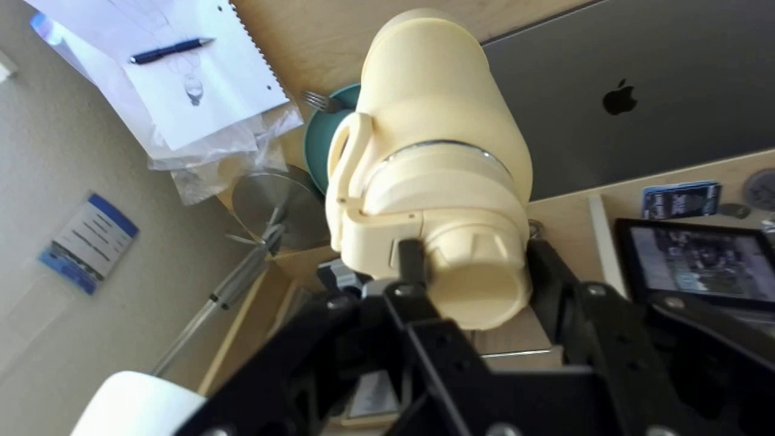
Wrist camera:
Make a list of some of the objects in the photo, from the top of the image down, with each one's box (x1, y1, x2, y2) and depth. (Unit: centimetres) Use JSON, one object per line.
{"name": "gray Apple laptop", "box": [484, 0, 775, 199], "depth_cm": 53.7}
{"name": "white spiral notebook", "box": [28, 0, 289, 150], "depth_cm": 63.7}
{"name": "black pen", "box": [128, 38, 215, 65], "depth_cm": 60.4}
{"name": "white plastic object", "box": [0, 51, 17, 83], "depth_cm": 67.2}
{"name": "teal plate", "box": [304, 84, 360, 194], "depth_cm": 64.7}
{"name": "metal fork", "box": [302, 90, 343, 113], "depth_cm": 61.7}
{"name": "clear plastic bag", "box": [170, 135, 288, 205], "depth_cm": 76.2}
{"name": "silver metal stand", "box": [150, 165, 328, 377], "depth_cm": 75.9}
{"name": "blue and white card", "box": [642, 180, 722, 220], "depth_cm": 60.4}
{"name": "blue and white card", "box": [39, 194, 139, 295], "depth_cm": 74.2}
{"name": "white plastic object", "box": [587, 194, 630, 300], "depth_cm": 54.3}
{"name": "black framed tablet", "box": [615, 219, 775, 312], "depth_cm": 57.7}

